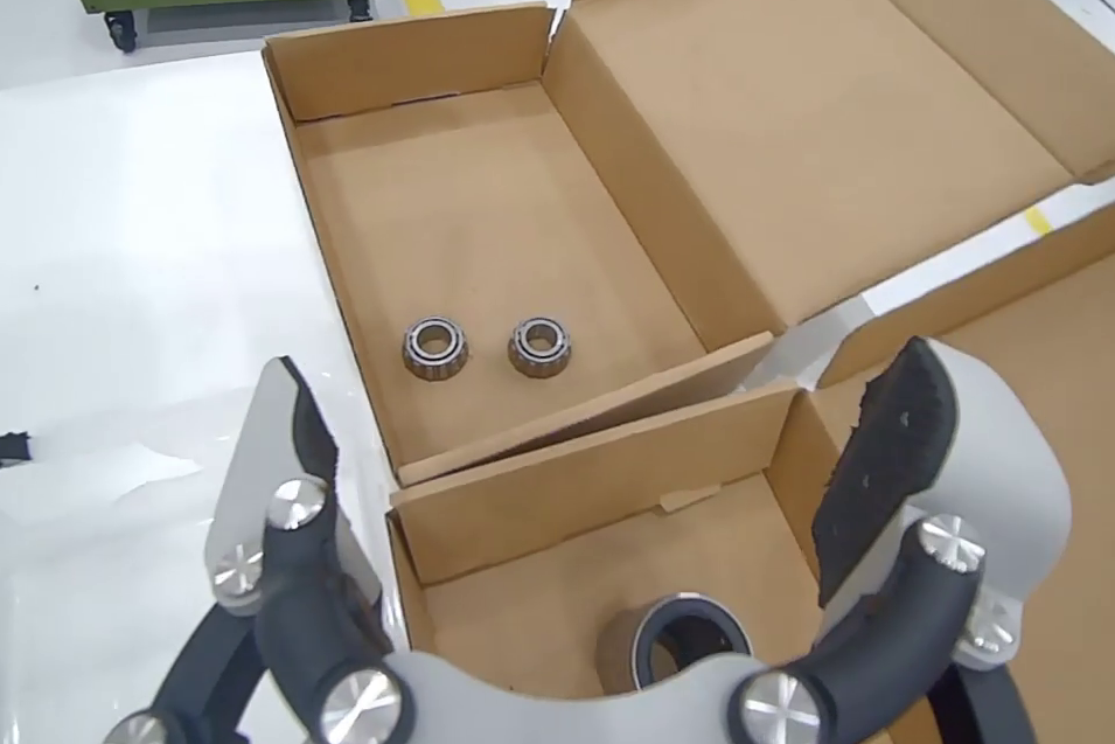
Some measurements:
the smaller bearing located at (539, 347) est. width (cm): 4
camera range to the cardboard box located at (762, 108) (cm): 37
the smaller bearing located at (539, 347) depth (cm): 34
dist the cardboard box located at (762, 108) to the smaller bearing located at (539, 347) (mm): 216
